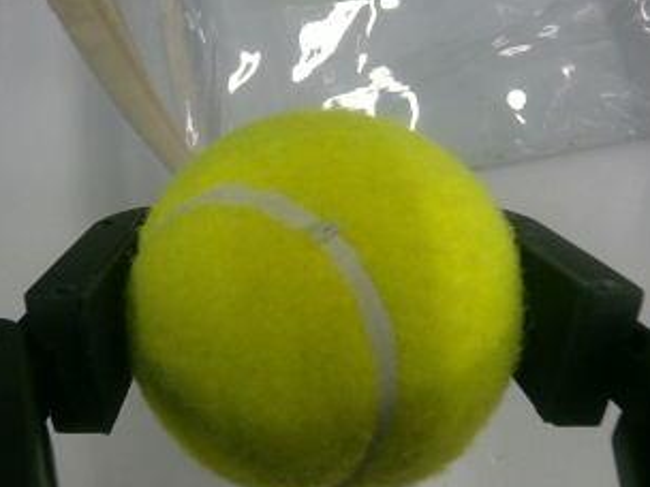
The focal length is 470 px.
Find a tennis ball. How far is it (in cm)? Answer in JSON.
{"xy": [323, 302], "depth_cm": 6.5}
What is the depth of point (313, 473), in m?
0.068
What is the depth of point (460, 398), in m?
0.067
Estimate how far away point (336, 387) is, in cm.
6.4
